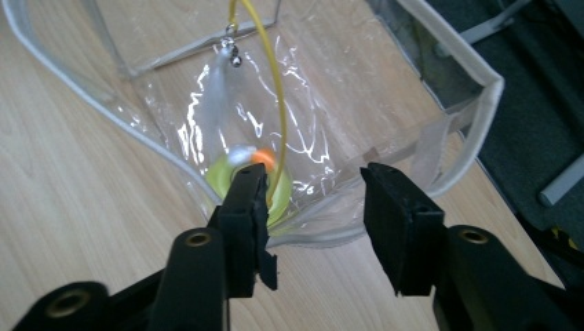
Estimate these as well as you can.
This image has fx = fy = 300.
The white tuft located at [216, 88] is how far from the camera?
The white tuft located at [216, 88] sits about 35.9cm away.
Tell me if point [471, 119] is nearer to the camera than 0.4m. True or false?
true
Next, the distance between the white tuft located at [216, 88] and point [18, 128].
It's about 20.3cm.
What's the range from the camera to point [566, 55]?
Close to 154.7cm.
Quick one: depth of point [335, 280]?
Its depth is about 34.1cm.
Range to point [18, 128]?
Close to 30.0cm.
